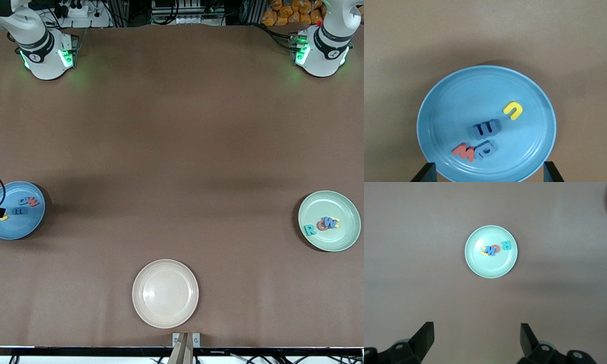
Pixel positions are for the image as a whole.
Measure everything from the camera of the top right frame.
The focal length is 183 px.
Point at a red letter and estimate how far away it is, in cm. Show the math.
Location: (463, 151)
Edge pixels: (455, 147), (474, 155)
Apparent size = sqrt((474 - 455)^2 + (155 - 147)^2) = 21 px
Real size: about 3.1 cm
Distance from the camera = focal length * real size / apparent size = 183 * 3.1 / 21 = 27.0 cm
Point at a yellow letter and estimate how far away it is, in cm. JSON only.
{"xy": [519, 109], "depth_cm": 26.3}
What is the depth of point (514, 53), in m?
0.249
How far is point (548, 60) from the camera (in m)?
0.253
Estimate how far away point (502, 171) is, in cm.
29.5
